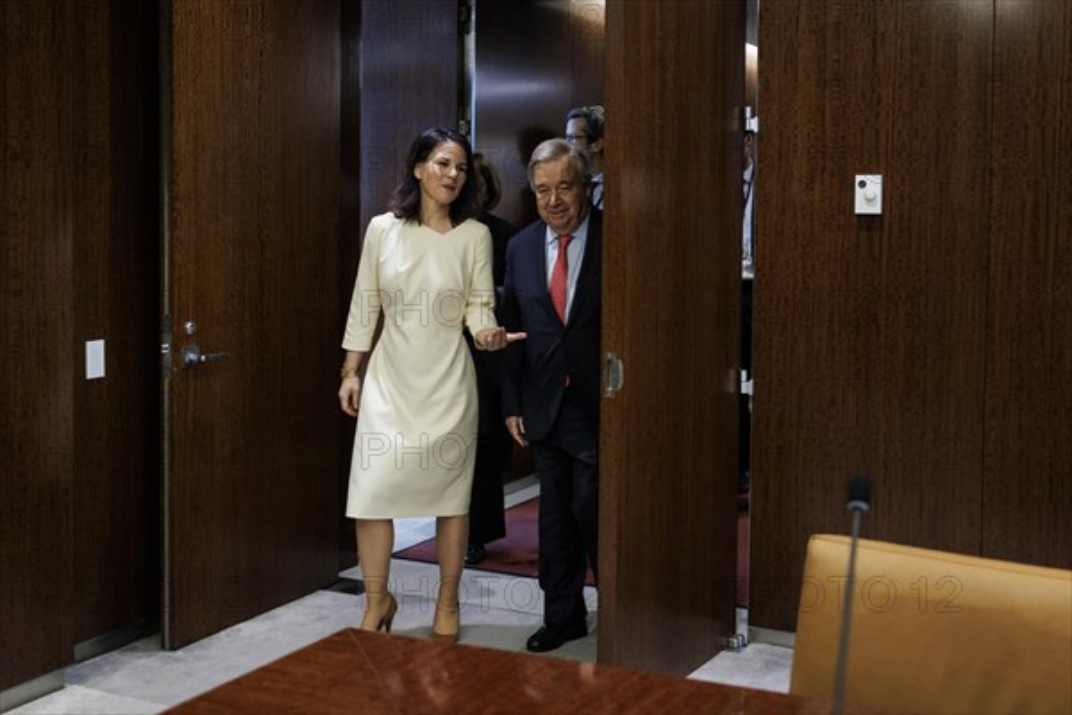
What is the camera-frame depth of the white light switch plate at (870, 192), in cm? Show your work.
Opposite edges: (868, 173), (868, 215)
Actual span across the view ≈ 12.3 cm
Span in the image = 215 - 173 = 42 px
Focal length ≈ 1300 px
Depth = focal length * actual span / span in the image = 1300 * 12.3 / 42 = 380.7 cm
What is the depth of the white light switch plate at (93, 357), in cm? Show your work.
Opposite edges: (94, 339), (95, 379)
Actual span across the view ≈ 11.7 cm
Span in the image = sqrt((95 - 94)^2 + (379 - 339)^2) = 40 px
Depth = focal length * actual span / span in the image = 1300 * 11.7 / 40 = 380.2 cm
